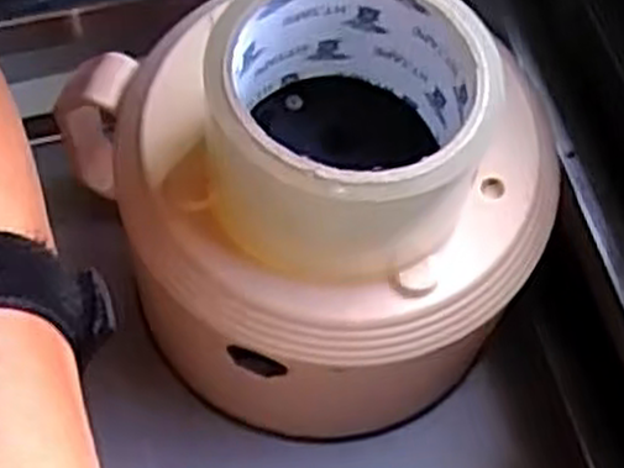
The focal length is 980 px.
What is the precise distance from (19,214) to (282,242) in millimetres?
111

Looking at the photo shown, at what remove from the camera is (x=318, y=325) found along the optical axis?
325 millimetres

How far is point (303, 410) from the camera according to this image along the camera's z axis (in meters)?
0.430

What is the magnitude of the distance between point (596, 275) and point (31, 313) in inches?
9.77

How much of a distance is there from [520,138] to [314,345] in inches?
4.16

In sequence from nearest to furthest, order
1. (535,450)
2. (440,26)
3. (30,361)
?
1. (30,361)
2. (440,26)
3. (535,450)

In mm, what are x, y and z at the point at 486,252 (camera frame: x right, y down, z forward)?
(60, 6, 337)

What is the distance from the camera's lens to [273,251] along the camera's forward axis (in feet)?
1.090

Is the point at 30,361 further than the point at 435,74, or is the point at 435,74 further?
the point at 435,74

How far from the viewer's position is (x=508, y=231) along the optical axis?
1.122ft

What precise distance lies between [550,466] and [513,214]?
0.138 m

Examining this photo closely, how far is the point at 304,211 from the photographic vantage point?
336 mm

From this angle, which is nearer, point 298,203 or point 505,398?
point 298,203

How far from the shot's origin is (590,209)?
0.384 metres

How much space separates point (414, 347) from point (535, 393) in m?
0.118

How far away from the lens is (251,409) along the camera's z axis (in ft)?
1.410

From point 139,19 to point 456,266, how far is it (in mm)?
190

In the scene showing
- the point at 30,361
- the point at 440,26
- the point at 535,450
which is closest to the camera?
the point at 30,361

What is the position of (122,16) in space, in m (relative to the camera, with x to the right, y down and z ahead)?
(-0.082, -0.095, 0.423)

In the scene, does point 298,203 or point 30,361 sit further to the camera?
point 298,203

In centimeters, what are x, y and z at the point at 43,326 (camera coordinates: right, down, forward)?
(-6.4, 2.2, 23.2)

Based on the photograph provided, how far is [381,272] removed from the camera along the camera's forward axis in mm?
330

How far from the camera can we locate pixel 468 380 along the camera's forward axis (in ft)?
1.429
